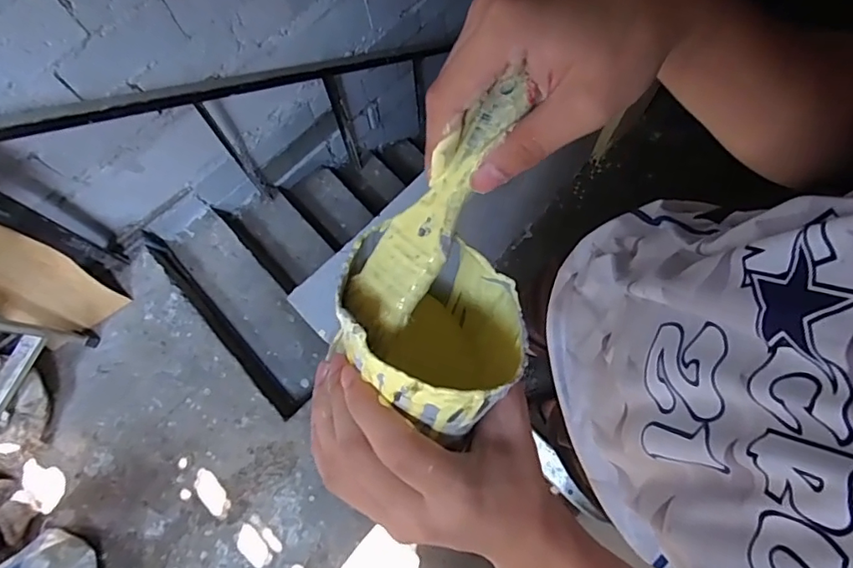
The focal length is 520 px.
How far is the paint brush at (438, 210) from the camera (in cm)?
24.8
